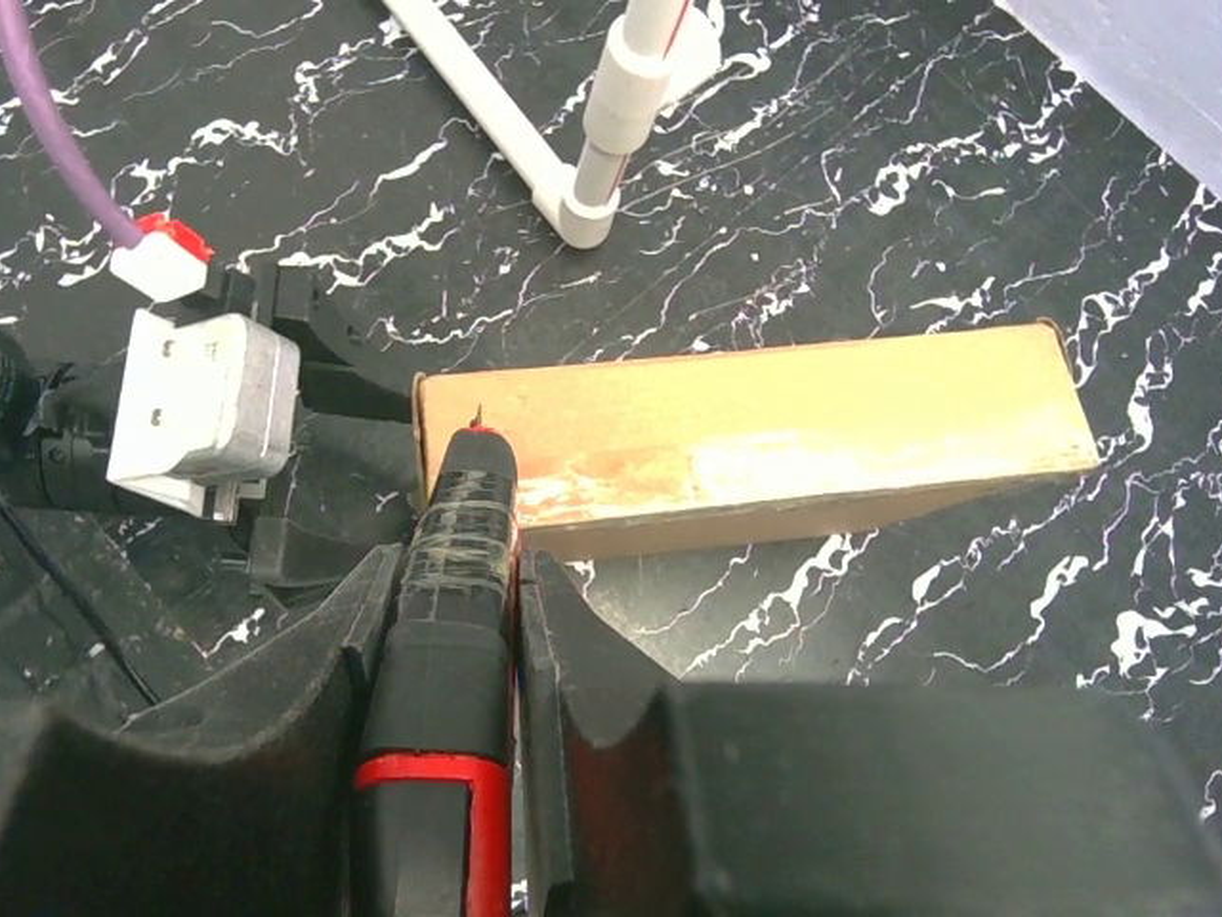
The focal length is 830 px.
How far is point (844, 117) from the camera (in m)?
0.56
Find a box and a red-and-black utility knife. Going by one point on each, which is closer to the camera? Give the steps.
Box: pixel (707, 449), depth ≈ 30.6 cm
Red-and-black utility knife: pixel (432, 835), depth ≈ 8.8 cm
Compare the depths: 8.8 < 30.6
Closer: red-and-black utility knife
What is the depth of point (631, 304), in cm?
52.0
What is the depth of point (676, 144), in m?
0.55
